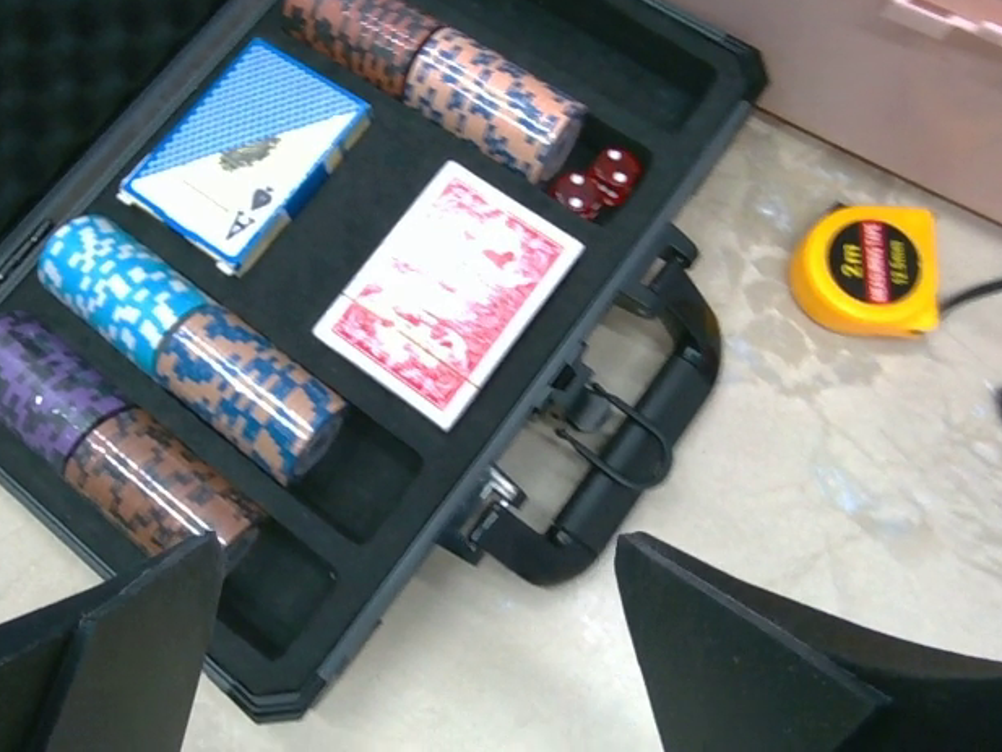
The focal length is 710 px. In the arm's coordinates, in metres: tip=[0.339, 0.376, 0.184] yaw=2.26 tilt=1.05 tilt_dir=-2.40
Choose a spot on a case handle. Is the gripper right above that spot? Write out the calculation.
Case handle: pixel (548, 557)
Going straight down, the gripper lands at: (453, 571)
Offset right in the picture ≈ 0.038 m
Offset up in the picture ≈ 0.004 m
Picture right, in the arm's axes = (cos(yaw), sin(yaw)) = (cos(2.26), sin(2.26)) = (-0.636, 0.772)
Picture up, in the arm's axes = (-sin(yaw), cos(yaw)) = (-0.772, -0.636)
Move = offset right · picture right + offset up · picture up = 0.038 · (-0.636, 0.772) + 0.004 · (-0.772, -0.636) = (-0.027, 0.027) m
New position = tip + move = (0.339, 0.376) + (-0.027, 0.027) = (0.312, 0.403) m
Length of the move = √((-0.027)² + 0.027²) = 0.038 m
Lined up (within 0.02 m)? 0.038 ≥ 0.02, so no
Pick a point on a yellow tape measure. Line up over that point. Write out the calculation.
Yellow tape measure: pixel (864, 263)
Going straight down, the gripper lands at: (453, 571)
Offset right in the picture ≈ 0.182 m
Offset up in the picture ≈ 0.125 m
Picture right, in the arm's axes = (cos(yaw), sin(yaw)) = (cos(2.26), sin(2.26)) = (-0.636, 0.772)
Picture up, in the arm's axes = (-sin(yaw), cos(yaw)) = (-0.772, -0.636)
Move = offset right · picture right + offset up · picture up = 0.182 · (-0.636, 0.772) + 0.125 · (-0.772, -0.636) = (-0.212, 0.061) m
New position = tip + move = (0.339, 0.376) + (-0.212, 0.061) = (0.127, 0.437) m
Length of the move = √((-0.212)² + 0.061²) = 0.221 m
Lined up before moving (within 0.02 m)? 0.221 ≥ 0.02, so no
